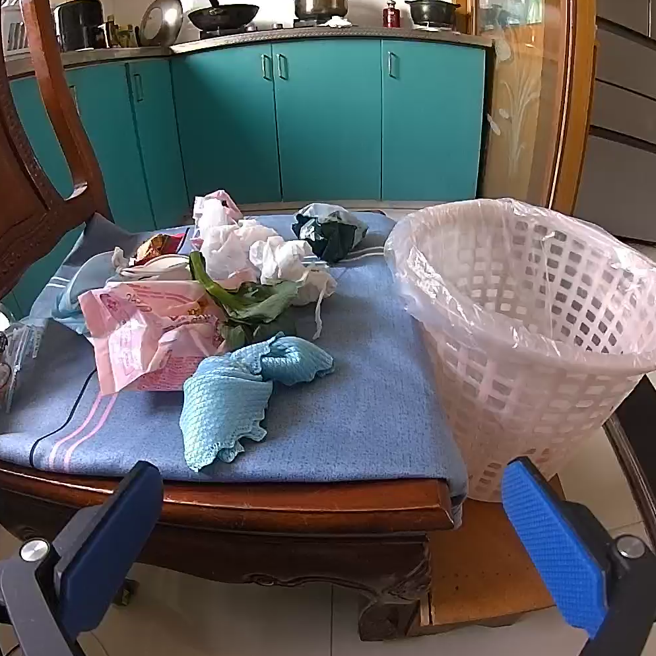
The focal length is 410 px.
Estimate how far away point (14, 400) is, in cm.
27.0
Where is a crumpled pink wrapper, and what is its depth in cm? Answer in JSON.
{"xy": [144, 340], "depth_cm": 25.1}
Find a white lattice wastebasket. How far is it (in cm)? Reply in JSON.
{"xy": [540, 340], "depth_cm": 22.7}
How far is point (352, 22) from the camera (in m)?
1.473
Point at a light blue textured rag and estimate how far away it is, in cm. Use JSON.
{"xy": [233, 400], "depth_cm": 22.9}
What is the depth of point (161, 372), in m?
0.252
